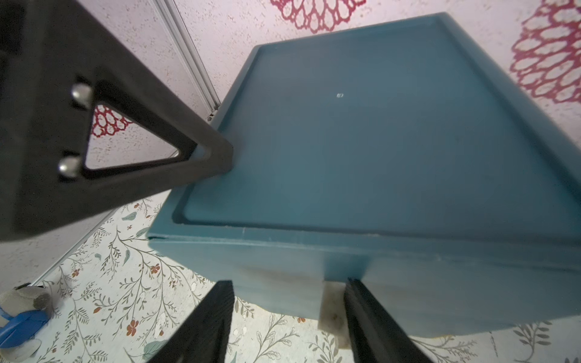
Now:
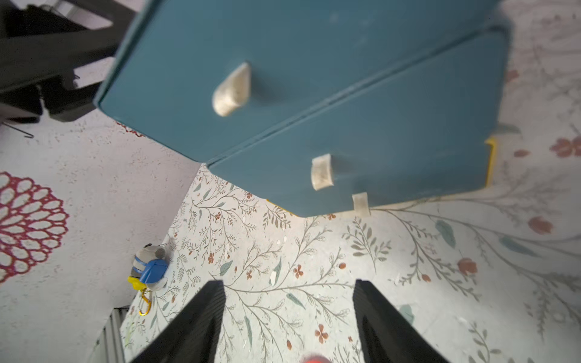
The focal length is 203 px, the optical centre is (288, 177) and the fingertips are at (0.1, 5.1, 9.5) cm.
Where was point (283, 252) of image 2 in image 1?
[240, 347]
